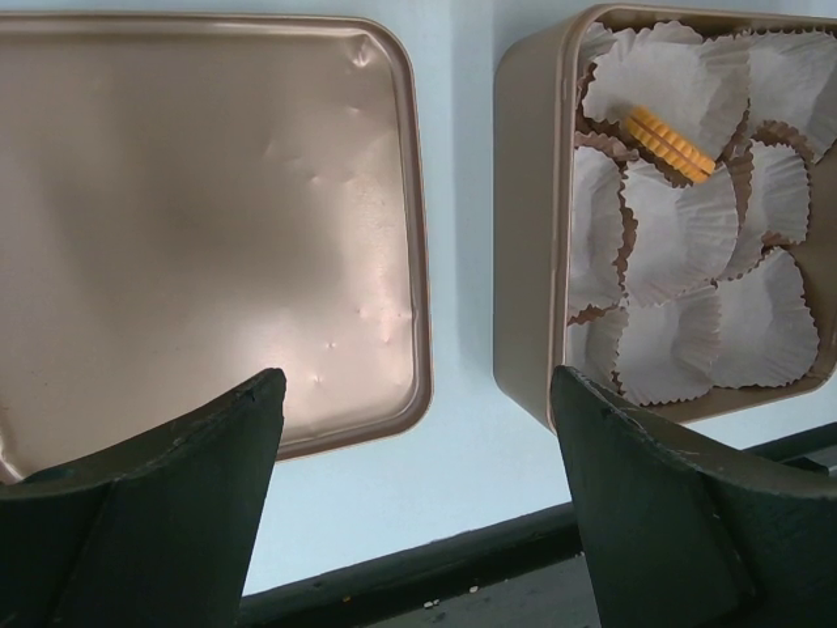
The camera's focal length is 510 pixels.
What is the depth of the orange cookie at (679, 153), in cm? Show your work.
True size ≈ 4.7 cm
Edge pixels: (629, 114), (708, 176)
Apparent size = √((708 - 629)² + (176 - 114)²) = 100 px
Depth = focal length · true size / apparent size = 510 · 4.7 / 100 = 24.0 cm
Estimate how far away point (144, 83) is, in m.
0.187
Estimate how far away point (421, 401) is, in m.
0.261
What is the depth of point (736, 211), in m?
0.265
